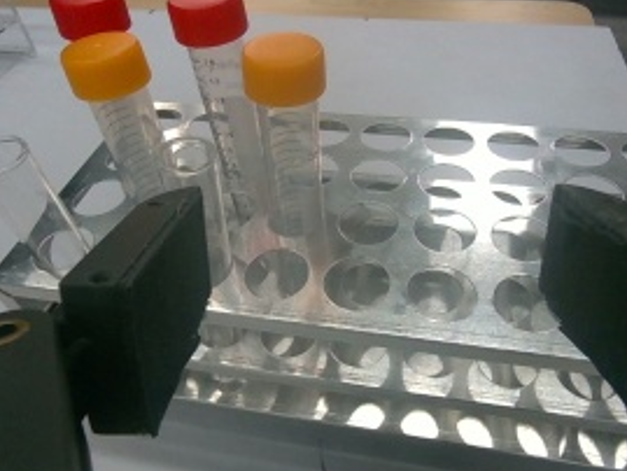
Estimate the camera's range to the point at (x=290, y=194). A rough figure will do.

15 centimeters.

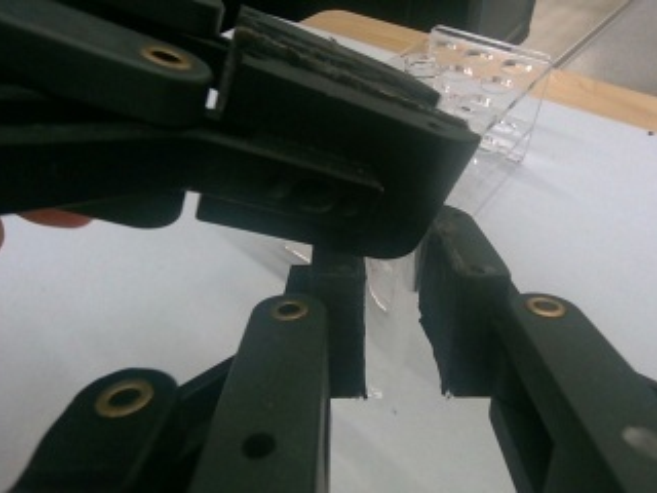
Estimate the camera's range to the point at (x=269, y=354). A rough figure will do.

7 centimeters.

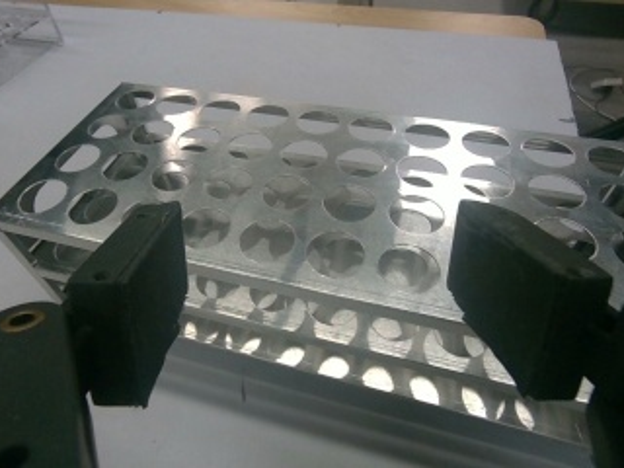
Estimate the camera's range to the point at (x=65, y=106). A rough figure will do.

34 centimeters.

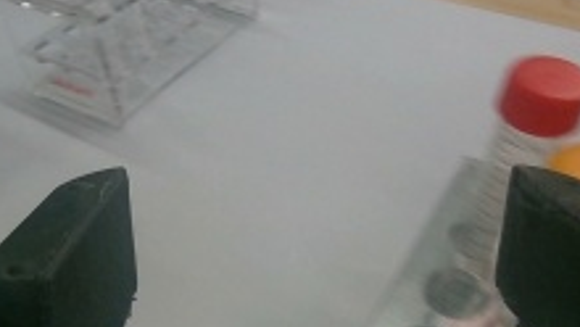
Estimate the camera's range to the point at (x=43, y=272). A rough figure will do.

7 centimeters.

